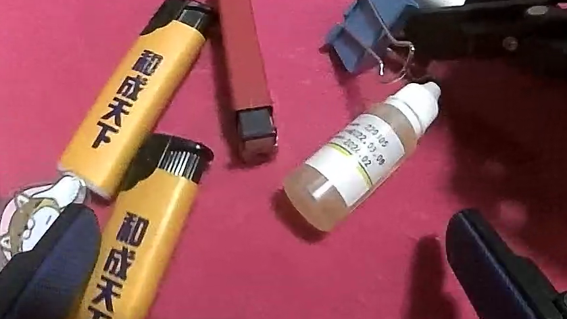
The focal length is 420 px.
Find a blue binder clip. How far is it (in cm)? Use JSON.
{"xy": [381, 6], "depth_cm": 13.7}
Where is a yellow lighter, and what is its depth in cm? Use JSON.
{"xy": [141, 86], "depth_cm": 13.4}
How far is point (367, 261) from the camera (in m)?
0.116
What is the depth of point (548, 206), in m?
0.121
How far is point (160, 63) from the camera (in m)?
0.138
